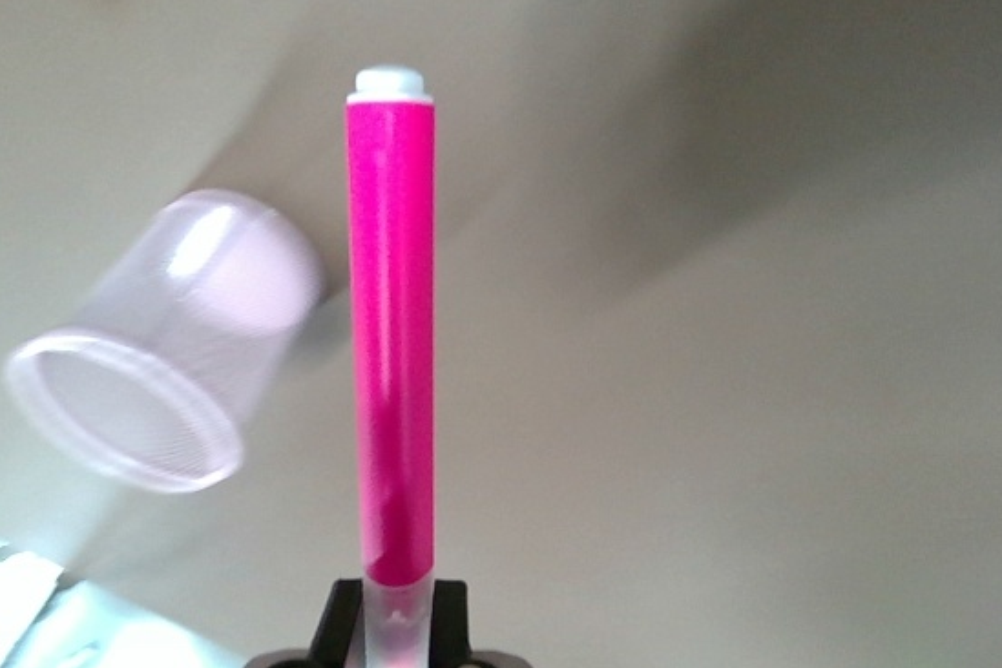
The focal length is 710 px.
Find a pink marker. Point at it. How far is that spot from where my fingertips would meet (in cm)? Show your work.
Where the fingertips would meet: at (397, 622), depth ≈ 16.4 cm
Pink marker: at (389, 108), depth ≈ 9.8 cm
Forward = object depth − fingertip depth = 9.8 − 16.4 = -6.6 cm
Right of the fingertips ≈ 0.3 cm
Down from the fingertips ≈ -9.7 cm
Distance = √(forward² + right² + down²) = √((-6.6)² + 0.3² + (-9.7)²) = 11.7 cm
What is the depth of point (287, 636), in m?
0.69
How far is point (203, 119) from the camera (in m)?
0.28
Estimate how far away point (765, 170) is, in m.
0.24
